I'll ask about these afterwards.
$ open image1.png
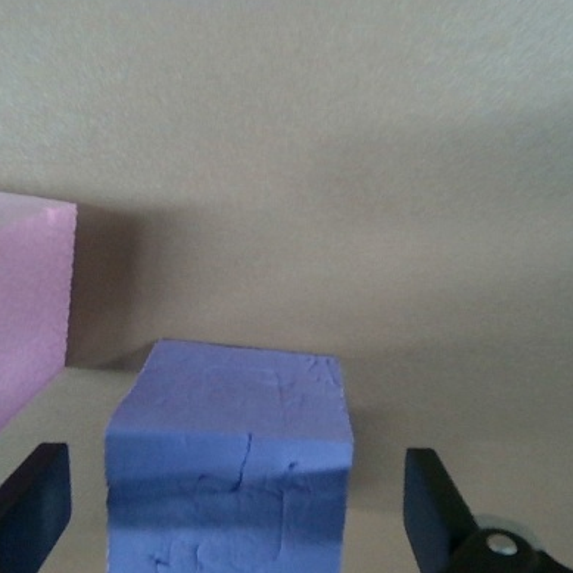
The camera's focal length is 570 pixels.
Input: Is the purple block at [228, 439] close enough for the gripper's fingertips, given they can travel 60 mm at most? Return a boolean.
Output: true
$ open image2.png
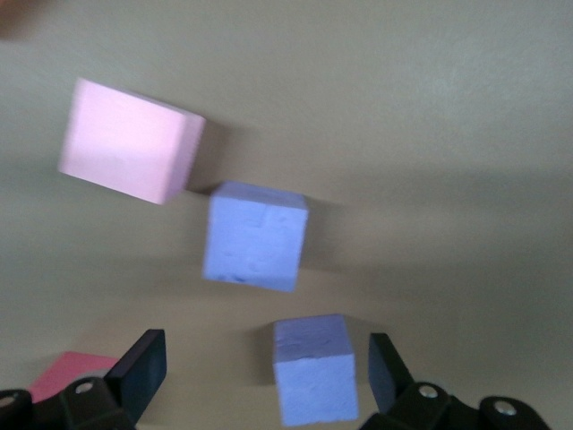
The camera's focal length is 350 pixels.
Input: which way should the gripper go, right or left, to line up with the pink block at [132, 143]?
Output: left
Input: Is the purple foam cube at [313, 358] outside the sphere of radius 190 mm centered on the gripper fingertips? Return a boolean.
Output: false
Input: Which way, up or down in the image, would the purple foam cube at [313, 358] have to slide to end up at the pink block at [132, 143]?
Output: up
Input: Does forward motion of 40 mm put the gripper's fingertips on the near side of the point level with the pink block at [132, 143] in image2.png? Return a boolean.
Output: true
